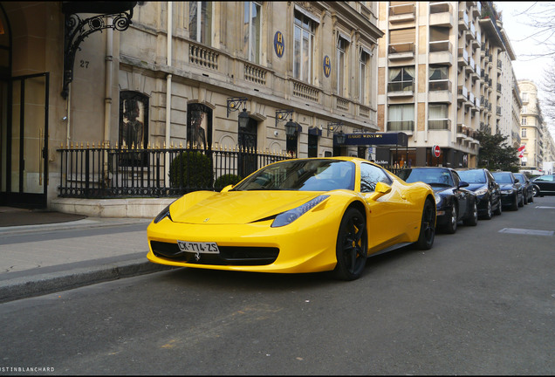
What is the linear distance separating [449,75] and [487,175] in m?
38.4

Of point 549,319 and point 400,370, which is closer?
point 400,370

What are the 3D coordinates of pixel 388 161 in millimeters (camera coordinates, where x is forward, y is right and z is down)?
(29047, 6658, -1593)

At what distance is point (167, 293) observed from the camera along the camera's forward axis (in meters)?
4.64

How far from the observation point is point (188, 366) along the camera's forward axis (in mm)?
2863

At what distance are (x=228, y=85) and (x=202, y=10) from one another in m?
2.62

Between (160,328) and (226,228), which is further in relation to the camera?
(226,228)

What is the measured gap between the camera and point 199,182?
12.0 metres

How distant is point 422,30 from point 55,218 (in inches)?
1835

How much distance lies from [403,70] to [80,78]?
4318cm

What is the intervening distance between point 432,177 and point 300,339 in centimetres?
836

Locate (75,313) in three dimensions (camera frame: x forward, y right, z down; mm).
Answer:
(3984, -1658, 1028)

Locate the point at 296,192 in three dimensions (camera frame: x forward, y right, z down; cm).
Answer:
(545, 21, 4)

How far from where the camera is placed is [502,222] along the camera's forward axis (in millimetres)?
12625

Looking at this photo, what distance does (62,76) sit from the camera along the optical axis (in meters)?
11.5

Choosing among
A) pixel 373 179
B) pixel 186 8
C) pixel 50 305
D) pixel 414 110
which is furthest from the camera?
pixel 414 110

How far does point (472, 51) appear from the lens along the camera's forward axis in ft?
189

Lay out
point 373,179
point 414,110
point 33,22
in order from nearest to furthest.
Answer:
point 373,179
point 33,22
point 414,110

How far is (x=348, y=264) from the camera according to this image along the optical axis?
5.23 meters

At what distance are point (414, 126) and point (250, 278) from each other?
47.1m

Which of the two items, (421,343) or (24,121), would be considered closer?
(421,343)

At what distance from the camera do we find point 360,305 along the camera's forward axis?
426 centimetres

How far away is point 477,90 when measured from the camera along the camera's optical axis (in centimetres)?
5994
